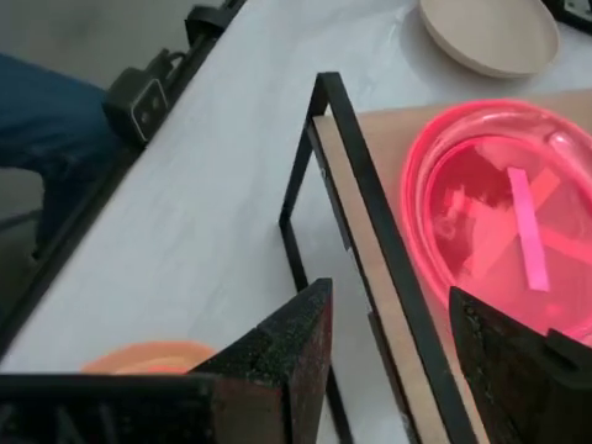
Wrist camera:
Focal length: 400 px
what is distance of the translucent hot-pink divided plate at <533, 232> to the camera
(A) 42 centimetres (B) 22 centimetres

B

For alignment with the translucent hot-pink divided plate at <533, 232>, would you move the gripper left or right?
(A) left (B) right

B

